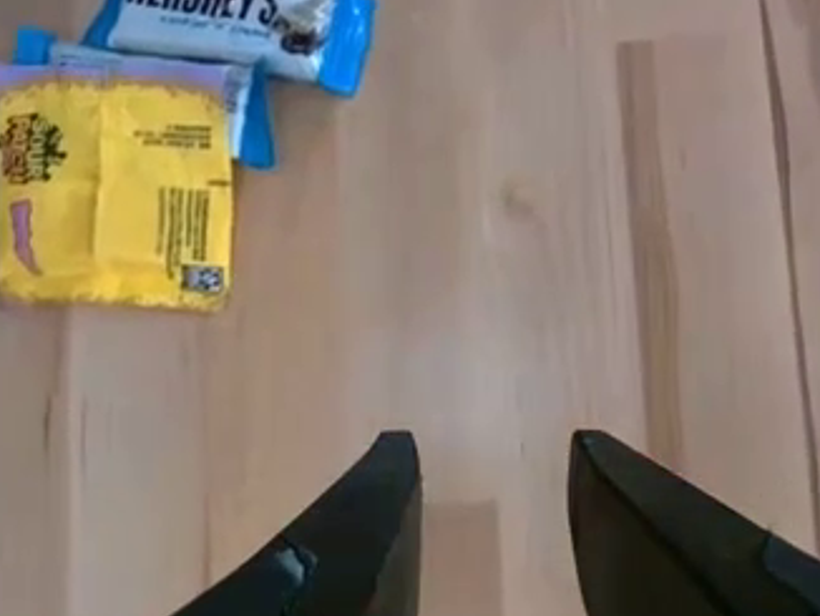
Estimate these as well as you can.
If I push the light blue-white candy packet located at (235, 81) from its right side, will it move toward the centre or away from the centre of the photo?
=> away from the centre
If the gripper pushed the light blue-white candy packet located at (235, 81) sideways away from itself, which way would the light blue-white candy packet located at (235, 81) slide, left or right, from the camera's view?
=> left
